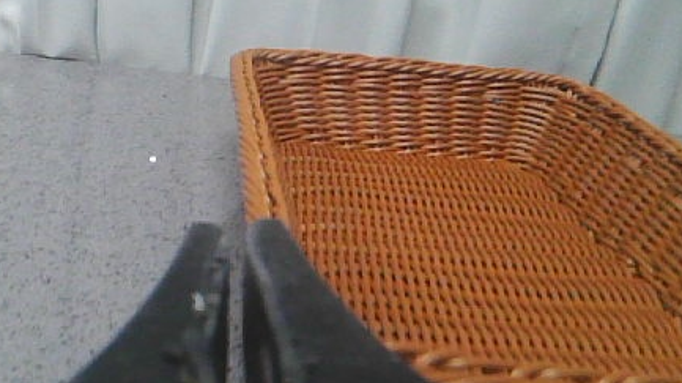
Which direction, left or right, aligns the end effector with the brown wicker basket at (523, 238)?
Right, judging by the image.
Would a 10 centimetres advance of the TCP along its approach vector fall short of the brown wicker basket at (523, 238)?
yep
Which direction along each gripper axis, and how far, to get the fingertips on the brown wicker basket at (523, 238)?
Go 15.8 centimetres to the right, 14.7 centimetres down and 26.4 centimetres forward.
